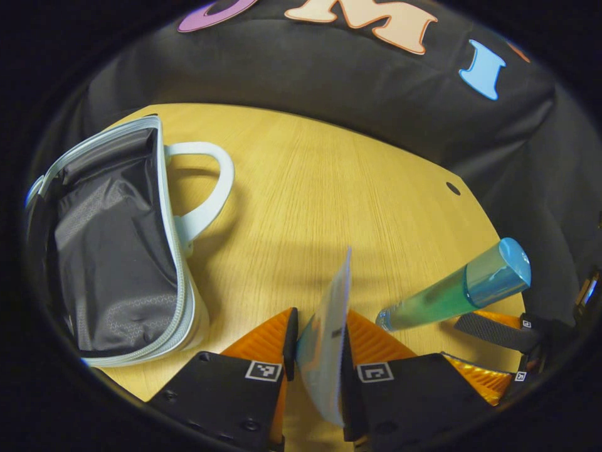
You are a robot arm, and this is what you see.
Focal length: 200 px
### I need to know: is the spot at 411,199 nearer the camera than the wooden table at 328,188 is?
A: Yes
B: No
B

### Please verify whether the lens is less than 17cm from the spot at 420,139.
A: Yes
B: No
B

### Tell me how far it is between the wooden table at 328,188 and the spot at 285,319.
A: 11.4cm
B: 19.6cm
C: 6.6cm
B

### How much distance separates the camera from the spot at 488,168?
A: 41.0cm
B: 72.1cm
A

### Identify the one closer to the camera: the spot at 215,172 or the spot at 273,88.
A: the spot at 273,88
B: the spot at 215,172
B

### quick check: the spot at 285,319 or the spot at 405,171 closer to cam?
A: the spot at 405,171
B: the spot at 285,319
B

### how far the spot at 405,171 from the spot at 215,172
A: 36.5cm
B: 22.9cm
A

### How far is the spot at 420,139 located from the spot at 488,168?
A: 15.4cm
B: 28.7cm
B

